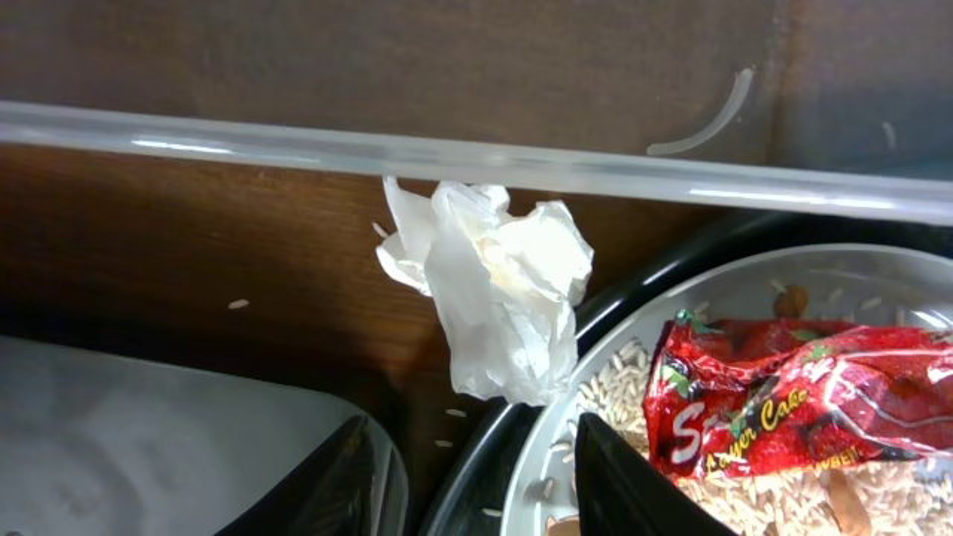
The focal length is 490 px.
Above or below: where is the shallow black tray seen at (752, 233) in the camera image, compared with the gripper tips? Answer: Above.
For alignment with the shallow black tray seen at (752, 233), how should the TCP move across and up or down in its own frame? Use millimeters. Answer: Right by 79 mm and up by 21 mm.
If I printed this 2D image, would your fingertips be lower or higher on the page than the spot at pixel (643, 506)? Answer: Higher.
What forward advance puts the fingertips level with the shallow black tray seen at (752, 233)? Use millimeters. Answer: 57 mm.
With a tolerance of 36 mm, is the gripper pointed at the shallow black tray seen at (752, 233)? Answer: No.
